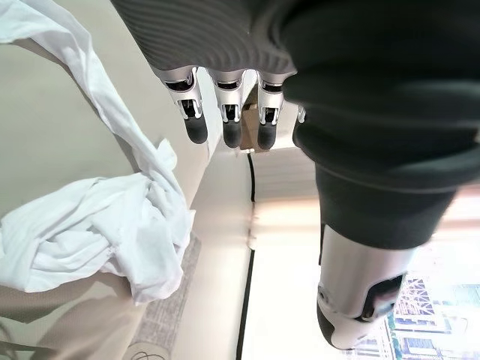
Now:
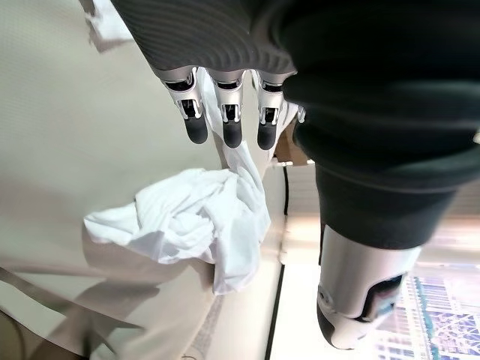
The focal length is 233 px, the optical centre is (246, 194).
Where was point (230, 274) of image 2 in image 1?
[144, 285]
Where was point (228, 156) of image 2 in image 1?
[138, 159]
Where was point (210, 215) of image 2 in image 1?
[101, 231]
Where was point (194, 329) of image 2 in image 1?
[124, 339]
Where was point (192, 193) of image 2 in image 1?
[77, 208]
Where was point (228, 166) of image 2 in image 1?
[140, 170]
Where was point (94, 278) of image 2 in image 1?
out of view
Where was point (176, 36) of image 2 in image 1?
on the gripper
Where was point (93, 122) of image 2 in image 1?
out of view
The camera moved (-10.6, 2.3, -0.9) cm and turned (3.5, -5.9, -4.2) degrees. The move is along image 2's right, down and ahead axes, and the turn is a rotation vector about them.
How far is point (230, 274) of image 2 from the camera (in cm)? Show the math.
Same point in image 1: (144, 285)
Lens distortion: small
Corrected for the turn = (144, 285) rotated by (-3.5, 5.9, 4.2) degrees = (163, 291)
Disparity in x = 163 - 230 = -67 px
Pixels from centre = 163 - 246 = -83 px
Depth = (focal length × move right - pixels from centre × move ahead) / disparity = (233 × (-10.6) - (-83) × (-0.9)) / (-67) = (-2469.8 - 74.7) / (-67) = -2544.5 / (-67) = 38.0 cm
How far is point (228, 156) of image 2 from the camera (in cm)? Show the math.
Same point in image 1: (138, 159)
Lens distortion: small
Corrected for the turn = (138, 159) rotated by (-3.5, 5.9, 4.2) degrees = (169, 168)
Disparity in x = 169 - 228 = -59 px
Pixels from centre = 169 - 246 = -77 px
Depth = (focal length × move right - pixels from centre × move ahead) / disparity = (233 × (-10.6) - (-77) × (-0.9)) / (-59) = (-2469.8 - 69.3) / (-59) = -2539.1 / (-59) = 43.0 cm
